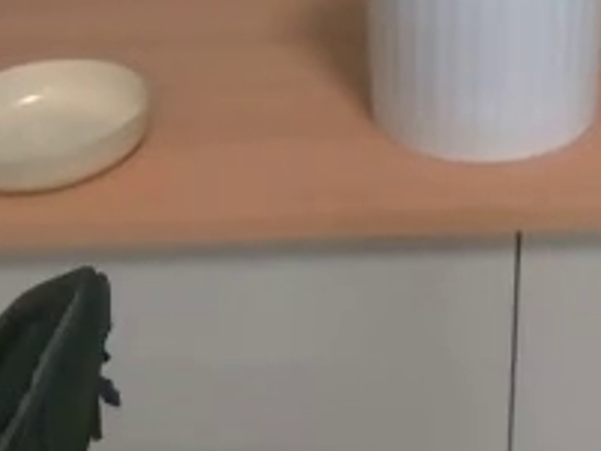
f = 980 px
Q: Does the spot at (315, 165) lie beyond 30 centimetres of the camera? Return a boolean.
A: True
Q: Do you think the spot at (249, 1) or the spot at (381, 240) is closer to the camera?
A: spot at (381, 240)
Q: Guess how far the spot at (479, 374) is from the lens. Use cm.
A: 60.6
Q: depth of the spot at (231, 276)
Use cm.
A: 57.6
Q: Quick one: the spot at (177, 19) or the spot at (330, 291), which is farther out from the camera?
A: spot at (177, 19)
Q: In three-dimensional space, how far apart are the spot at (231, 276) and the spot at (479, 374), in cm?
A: 16.7
